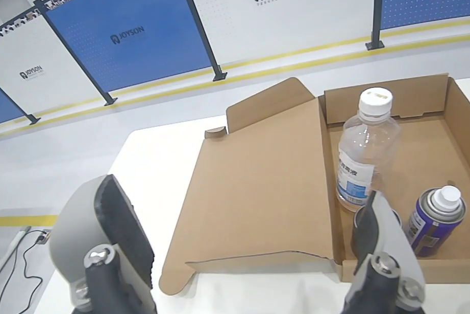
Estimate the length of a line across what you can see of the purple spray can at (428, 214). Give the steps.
Actual span ≈ 4.5 cm
Opposite edges: (415, 203), (450, 233)
Span in the image = √((450 − 415)² + (233 − 203)²) = 46 px
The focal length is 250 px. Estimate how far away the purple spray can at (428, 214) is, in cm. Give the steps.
Distance = focal length × actual span / span in the image = 250 × 4.5 / 46 = 24.5 cm
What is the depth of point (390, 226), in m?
0.098
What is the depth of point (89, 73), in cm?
271.5
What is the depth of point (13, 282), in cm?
148.3
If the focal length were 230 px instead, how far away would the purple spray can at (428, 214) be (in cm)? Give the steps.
Distance = focal length × actual span / span in the image = 230 × 4.5 / 46 = 22.5 cm
